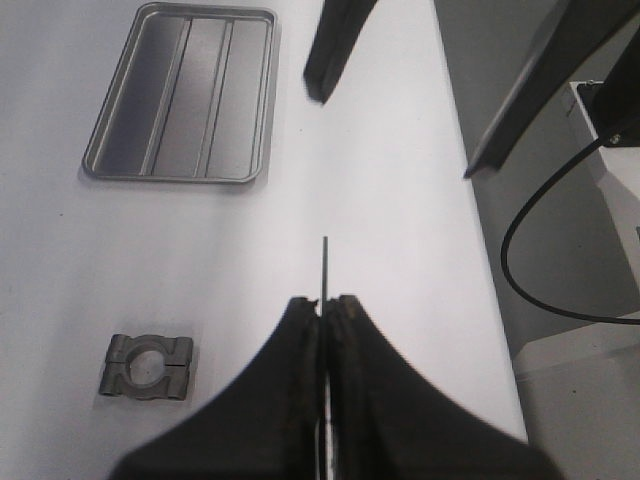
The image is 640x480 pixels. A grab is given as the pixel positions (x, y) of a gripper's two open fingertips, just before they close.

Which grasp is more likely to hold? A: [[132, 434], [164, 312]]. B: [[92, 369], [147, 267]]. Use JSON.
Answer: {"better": "A", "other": "slips"}

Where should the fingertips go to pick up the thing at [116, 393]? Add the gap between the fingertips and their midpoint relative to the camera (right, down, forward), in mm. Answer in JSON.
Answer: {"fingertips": [[138, 420], [158, 324]], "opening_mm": 62, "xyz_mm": [-112, 99, 323]}

